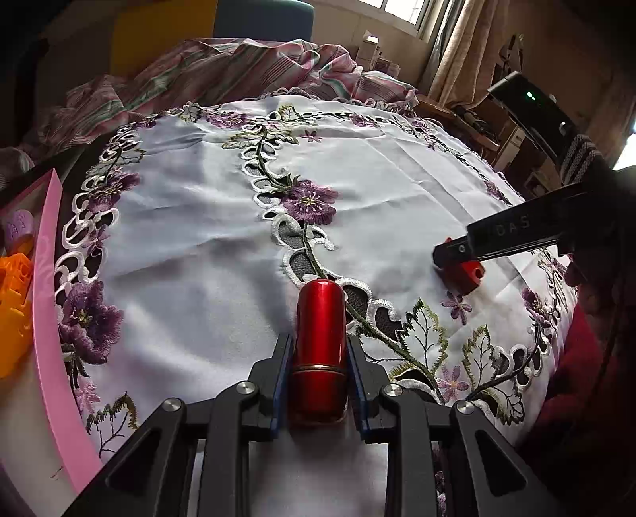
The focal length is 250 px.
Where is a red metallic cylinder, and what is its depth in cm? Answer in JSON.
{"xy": [317, 390], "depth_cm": 8.9}
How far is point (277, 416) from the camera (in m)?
0.07
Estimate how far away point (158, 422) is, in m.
0.05
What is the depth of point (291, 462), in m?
0.09
